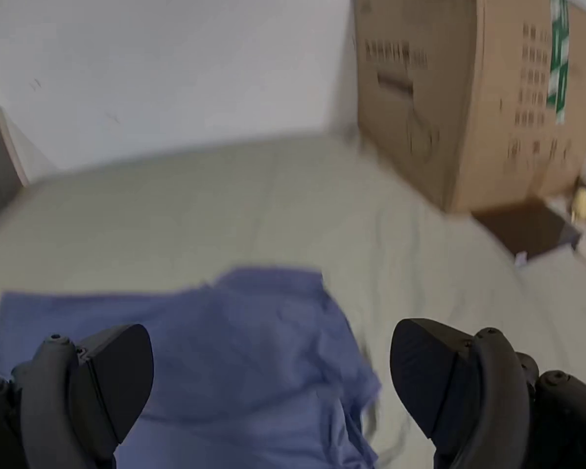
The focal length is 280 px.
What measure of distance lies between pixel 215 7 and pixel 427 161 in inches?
31.10

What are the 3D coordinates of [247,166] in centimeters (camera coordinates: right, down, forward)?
(-13.0, -19.5, 77.2)

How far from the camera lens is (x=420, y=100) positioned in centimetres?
50.8

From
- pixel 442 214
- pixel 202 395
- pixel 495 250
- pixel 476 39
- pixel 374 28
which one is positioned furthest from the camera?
pixel 374 28

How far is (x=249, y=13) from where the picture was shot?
2.283 ft

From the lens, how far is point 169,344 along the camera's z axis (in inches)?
13.16

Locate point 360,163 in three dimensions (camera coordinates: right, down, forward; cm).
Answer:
(19.1, -19.6, 74.8)

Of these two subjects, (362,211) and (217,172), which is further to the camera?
(217,172)

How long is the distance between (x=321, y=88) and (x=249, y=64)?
0.269 m

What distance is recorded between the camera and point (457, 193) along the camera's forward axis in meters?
0.497

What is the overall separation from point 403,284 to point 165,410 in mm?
370

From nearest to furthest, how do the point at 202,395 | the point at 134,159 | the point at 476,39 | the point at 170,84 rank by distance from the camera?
the point at 202,395, the point at 476,39, the point at 170,84, the point at 134,159

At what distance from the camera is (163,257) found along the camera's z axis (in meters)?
0.481

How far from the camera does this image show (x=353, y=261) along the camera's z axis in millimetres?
459

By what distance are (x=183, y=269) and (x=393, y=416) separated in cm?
38.7

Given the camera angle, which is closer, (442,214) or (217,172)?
(442,214)

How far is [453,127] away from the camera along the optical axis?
1.406 feet

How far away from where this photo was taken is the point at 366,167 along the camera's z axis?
28.71 inches

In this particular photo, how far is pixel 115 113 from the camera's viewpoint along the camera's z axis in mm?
809

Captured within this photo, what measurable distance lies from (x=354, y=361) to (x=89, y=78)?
3.707 feet

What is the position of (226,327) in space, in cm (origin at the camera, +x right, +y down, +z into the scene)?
(-8.6, 12.5, 35.4)

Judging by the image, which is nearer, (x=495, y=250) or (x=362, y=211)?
(x=495, y=250)

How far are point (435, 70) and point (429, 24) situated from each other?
9.3cm
